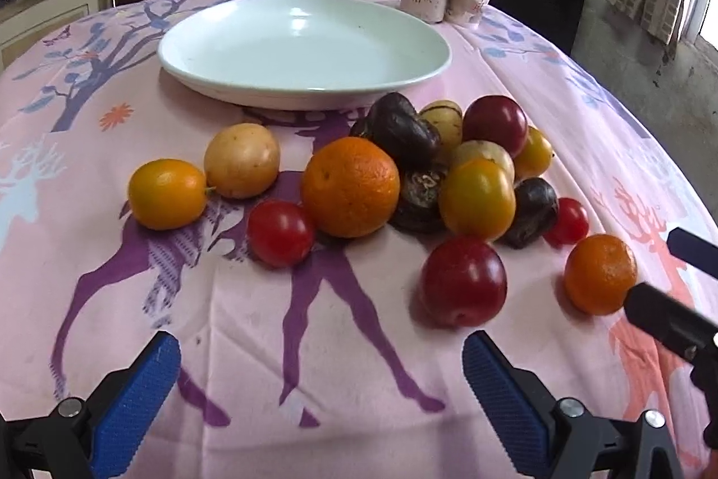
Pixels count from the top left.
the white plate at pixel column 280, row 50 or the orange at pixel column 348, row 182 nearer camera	The orange
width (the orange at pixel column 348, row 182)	4.5 cm
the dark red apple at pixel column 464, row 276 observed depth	12.5 cm
